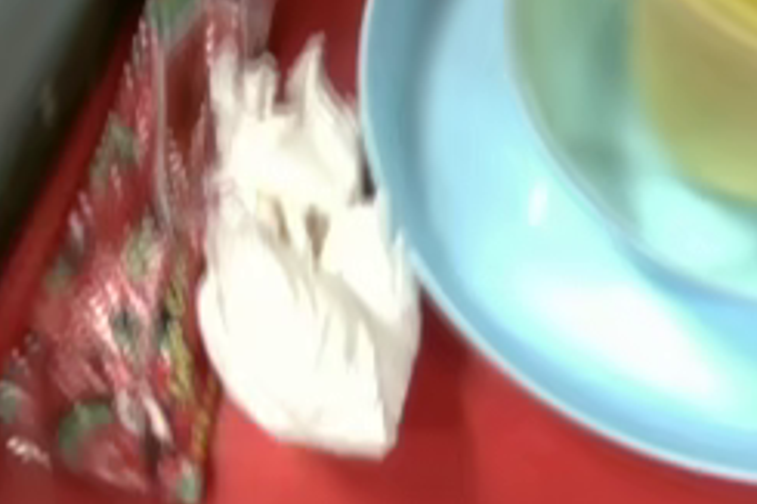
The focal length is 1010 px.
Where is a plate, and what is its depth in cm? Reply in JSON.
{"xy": [665, 366], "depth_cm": 21.4}
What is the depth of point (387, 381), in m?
0.203
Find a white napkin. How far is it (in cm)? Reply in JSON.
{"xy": [310, 307], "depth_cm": 20.1}
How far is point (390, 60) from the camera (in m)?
0.234
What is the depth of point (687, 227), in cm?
21.0
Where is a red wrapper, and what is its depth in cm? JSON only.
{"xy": [103, 400], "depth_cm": 23.6}
